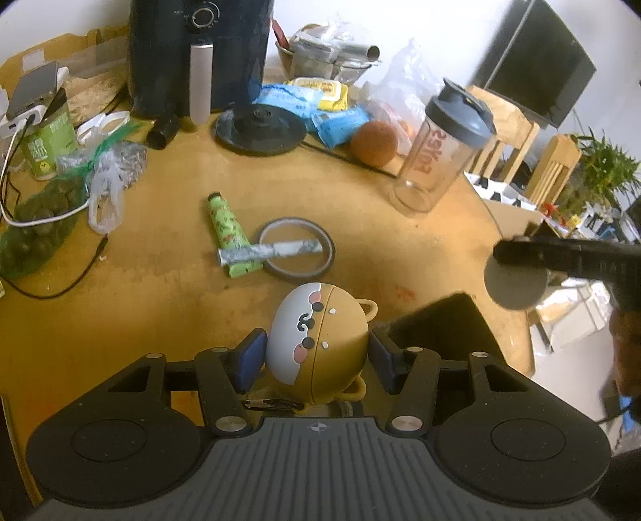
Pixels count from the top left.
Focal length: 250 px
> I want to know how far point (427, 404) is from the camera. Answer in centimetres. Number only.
5.9
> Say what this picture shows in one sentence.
A black gripper holds a yellow-and-white case with a cartoon face over a cluttered wooden table.
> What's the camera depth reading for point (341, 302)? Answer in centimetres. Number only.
12.4
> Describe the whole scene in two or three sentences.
A cluttered wooden table holds a roll of tape, a green tube, a clear shaker bottle, a round brownish-orange fruit, plastic bags and a black appliance with a handle. In the foreground, black gripper jaws are around a rounded yellow-and-white case with a cartoon face. Wooden chairs, a dark screen and a green plant are visible in the background on the right.
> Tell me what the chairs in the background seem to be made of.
Light-coloured wood
